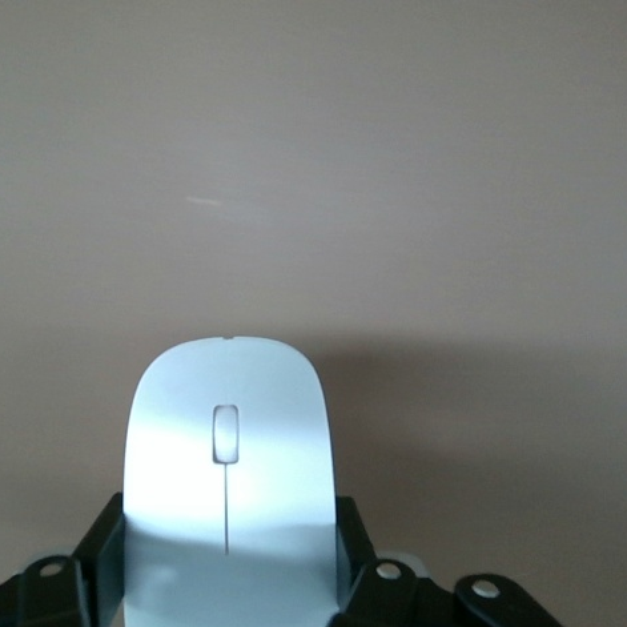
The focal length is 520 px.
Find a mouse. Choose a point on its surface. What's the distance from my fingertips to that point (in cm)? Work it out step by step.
Where the fingertips would meet: at (232, 520), depth ≈ 16.4 cm
Mouse: at (229, 486), depth ≈ 13.7 cm
Ahead = object depth - fingertip depth = 13.7 - 16.4 = -2.7 cm
Right of the fingertips ≈ 0.1 cm
Down from the fingertips ≈ -1.9 cm
Total distance = √(ahead² + right² + down²) = √((-2.7)² + 0.1² + (-1.9)²) = 3.3 cm
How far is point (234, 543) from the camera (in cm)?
13.3
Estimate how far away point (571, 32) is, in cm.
23.7
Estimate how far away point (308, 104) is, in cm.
25.5
